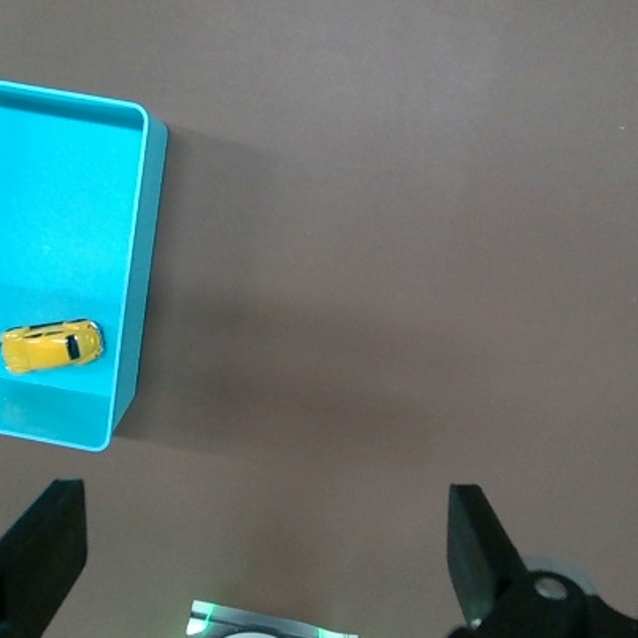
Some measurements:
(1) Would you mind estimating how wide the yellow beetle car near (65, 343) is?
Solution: roughly 0.044 meters
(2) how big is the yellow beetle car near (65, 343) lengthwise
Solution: roughly 0.096 meters
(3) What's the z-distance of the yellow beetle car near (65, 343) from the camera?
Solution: roughly 0.622 meters
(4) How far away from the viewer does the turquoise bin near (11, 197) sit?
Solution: roughly 0.639 meters
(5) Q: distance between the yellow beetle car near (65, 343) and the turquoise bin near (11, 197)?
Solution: roughly 0.164 meters
